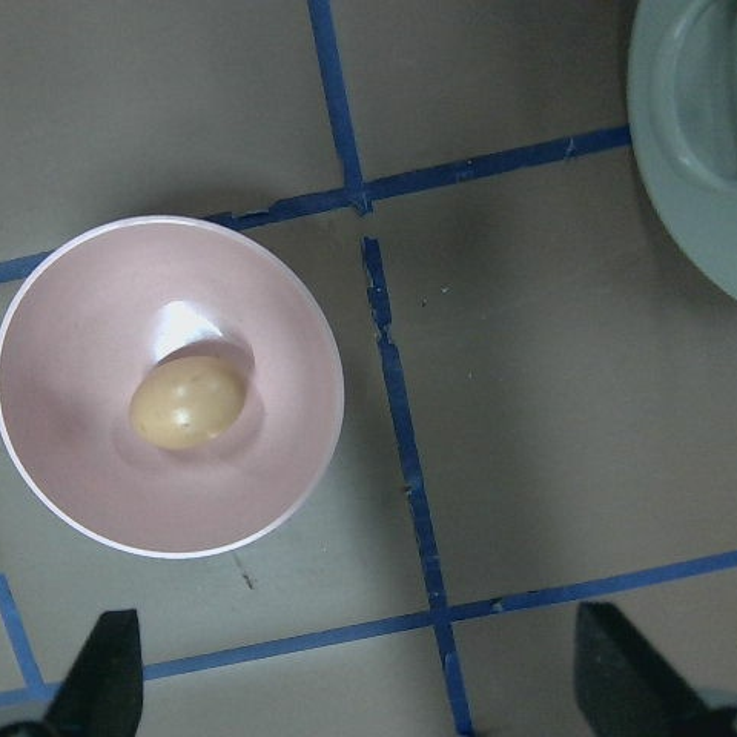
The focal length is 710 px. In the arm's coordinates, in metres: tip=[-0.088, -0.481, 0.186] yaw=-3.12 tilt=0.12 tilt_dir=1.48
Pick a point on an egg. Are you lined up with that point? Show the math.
Egg: at (189, 399)
Going straight down, the gripper lands at: (331, 430)
Gap right in the picture ≈ -0.065 m
Gap up in the picture ≈ 0.006 m
Picture right, in the arm's axes = (cos(yaw), sin(yaw)) = (cos(-3.12), sin(-3.12)) = (-1.000, -0.022)
Picture up, in the arm's axes = (-sin(yaw), cos(yaw)) = (0.022, -1.000)
Move = gap right × picture right + gap up × picture up = -0.065 × (-1.000, -0.022) + 0.006 × (0.022, -1.000) = (0.065, -0.005) m
Target = tip + move = (-0.088, -0.481) + (0.065, -0.005) = (-0.023, -0.486) m
Distance to move = √(0.065² + (-0.005)²) = 0.065 m
Lined up (within 0.02 m)? 0.065 ≥ 0.02, so no
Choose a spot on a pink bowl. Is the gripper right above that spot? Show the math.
Pink bowl: at (142, 292)
Going straight down, the gripper lands at: (331, 430)
Gap right in the picture ≈ -0.081 m
Gap up in the picture ≈ 0.058 m
Picture right, in the arm's axes = (cos(yaw), sin(yaw)) = (cos(-3.12), sin(-3.12)) = (-1.000, -0.022)
Picture up, in the arm's axes = (-sin(yaw), cos(yaw)) = (0.022, -1.000)
Move = gap right × picture right + gap up × picture up = -0.081 × (-1.000, -0.022) + 0.058 × (0.022, -1.000) = (0.082, -0.056) m
Target = tip + move = (-0.088, -0.481) + (0.082, -0.056) = (-0.006, -0.537) m
Distance to move = √(0.082² + (-0.056)²) = 0.099 m
Lined up (within 0.02 m)? 0.099 ≥ 0.02, so no
